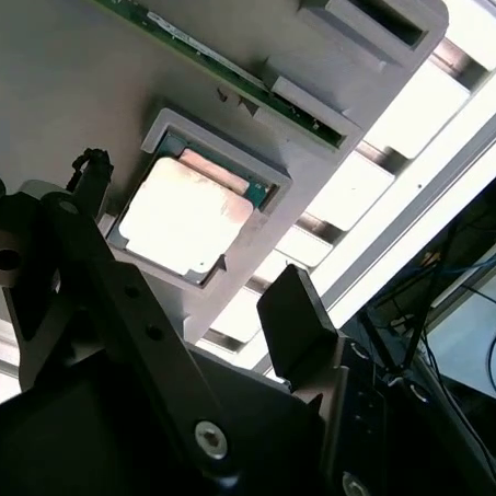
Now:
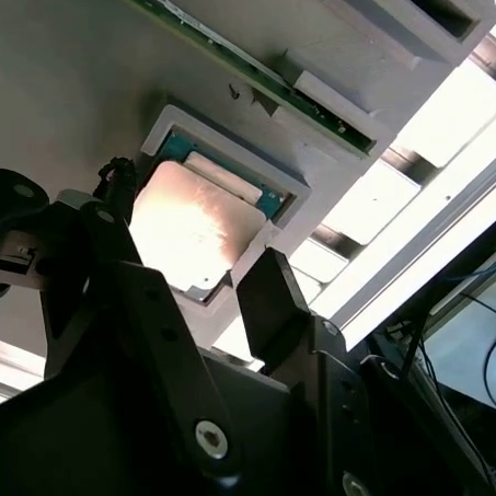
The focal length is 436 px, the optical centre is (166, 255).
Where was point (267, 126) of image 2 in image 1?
[252, 125]
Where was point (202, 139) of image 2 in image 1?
[194, 138]
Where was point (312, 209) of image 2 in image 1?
[296, 198]
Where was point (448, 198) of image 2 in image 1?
[420, 186]
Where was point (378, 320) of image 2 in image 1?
[363, 300]
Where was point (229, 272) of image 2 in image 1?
[222, 256]
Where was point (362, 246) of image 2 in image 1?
[345, 232]
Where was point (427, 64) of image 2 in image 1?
[391, 68]
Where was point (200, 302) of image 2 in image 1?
[197, 285]
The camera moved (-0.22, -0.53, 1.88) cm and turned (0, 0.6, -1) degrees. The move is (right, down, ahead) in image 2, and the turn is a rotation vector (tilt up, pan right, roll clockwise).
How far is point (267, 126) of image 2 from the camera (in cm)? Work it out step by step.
Same point in image 1: (252, 125)
Lens distortion: small
Without the rotation = (252, 125) rotated by (0, -0.6, 1) degrees = (250, 127)
Disparity in x = 250 - 267 = -17 px
Pixels from centre = 250 - 166 = 84 px
Depth = (focal length * move right - pixels from centre * move ahead) / disparity = (436 * (-0.22) - 84 * 1.88) / (-17) = (-95.92 - 157.92) / (-17) = -253.84 / (-17) = 14.9 cm
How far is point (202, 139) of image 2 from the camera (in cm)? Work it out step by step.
Same point in image 1: (194, 138)
Lens distortion: small
Without the rotation = (194, 138) rotated by (0, -0.6, 1) degrees = (191, 139)
Disparity in x = 191 - 202 = -11 px
Pixels from centre = 191 - 166 = 25 px
Depth = (focal length * move right - pixels from centre * move ahead) / disparity = (436 * (-0.22) - 25 * 1.88) / (-11) = (-95.92 - 47) / (-11) = -142.92 / (-11) = 13.0 cm
